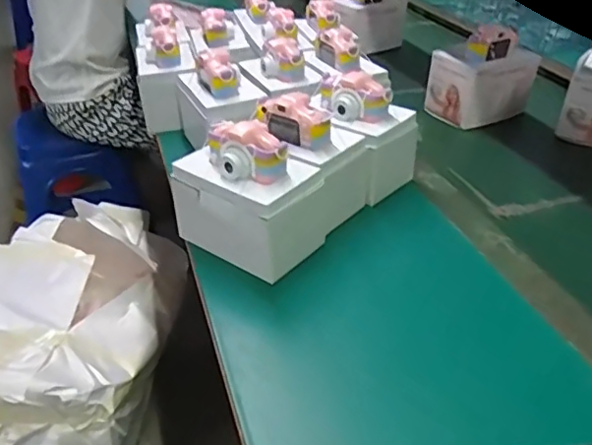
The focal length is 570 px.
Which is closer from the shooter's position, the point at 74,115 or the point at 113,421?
the point at 113,421

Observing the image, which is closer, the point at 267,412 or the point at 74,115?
the point at 267,412

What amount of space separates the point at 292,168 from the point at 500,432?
0.307 metres

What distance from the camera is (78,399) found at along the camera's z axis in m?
1.011

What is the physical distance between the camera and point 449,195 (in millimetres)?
731

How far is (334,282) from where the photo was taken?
23.14 inches

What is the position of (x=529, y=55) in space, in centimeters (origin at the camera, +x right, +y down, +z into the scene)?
(38.0, -27.1, 93.1)

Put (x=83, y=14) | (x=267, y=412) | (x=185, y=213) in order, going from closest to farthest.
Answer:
(x=267, y=412), (x=185, y=213), (x=83, y=14)

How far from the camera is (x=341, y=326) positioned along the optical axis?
0.542 m

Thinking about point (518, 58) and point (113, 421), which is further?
point (113, 421)

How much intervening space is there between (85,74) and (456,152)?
971 mm

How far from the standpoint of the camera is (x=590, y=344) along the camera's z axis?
0.515 m

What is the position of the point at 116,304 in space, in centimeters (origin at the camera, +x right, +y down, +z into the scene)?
(-38.2, 17.5, 121.9)

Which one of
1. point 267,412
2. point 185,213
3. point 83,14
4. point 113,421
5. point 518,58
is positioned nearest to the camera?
point 267,412

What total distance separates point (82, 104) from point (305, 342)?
3.721 feet

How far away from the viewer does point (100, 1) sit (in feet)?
4.375

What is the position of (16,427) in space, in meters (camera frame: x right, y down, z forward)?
(-0.506, 0.371, 1.035)

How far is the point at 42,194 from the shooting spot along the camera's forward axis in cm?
158.7

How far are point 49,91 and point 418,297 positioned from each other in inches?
47.70

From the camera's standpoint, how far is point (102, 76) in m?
1.450

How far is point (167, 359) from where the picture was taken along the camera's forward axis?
1365 millimetres

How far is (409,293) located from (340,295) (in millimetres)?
68

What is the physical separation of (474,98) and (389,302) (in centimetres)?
46.9
